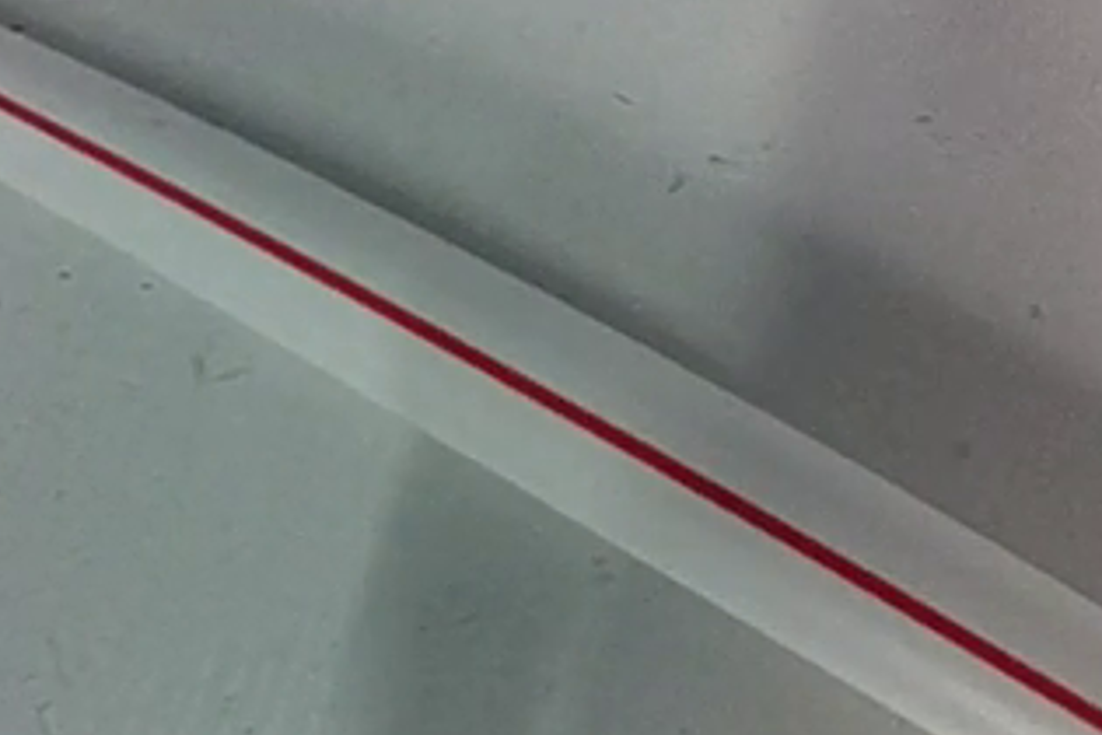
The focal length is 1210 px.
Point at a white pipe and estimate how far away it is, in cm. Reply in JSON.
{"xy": [799, 544], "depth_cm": 16.6}
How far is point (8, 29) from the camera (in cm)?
22.4
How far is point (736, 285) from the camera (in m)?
0.17
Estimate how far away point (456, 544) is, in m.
0.18
